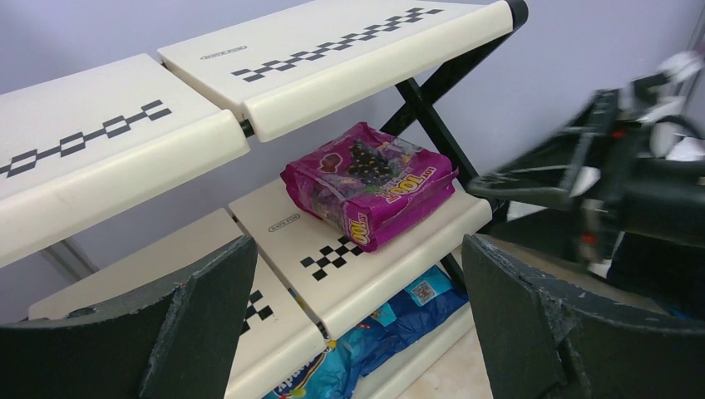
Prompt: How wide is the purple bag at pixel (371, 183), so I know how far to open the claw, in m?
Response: 0.147 metres

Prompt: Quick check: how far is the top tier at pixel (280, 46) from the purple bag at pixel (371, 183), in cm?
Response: 16.1 centimetres

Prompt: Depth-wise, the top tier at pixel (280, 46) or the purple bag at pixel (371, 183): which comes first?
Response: the top tier

